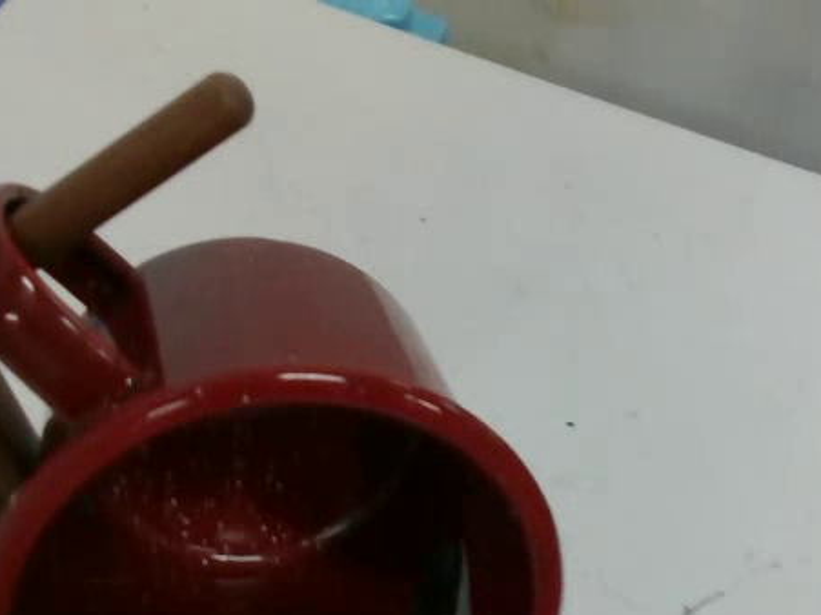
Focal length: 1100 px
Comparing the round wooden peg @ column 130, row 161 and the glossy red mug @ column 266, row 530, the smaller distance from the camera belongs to the round wooden peg.
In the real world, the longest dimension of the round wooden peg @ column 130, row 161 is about 46 mm.
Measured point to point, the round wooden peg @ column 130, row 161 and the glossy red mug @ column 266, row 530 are 112 mm apart.
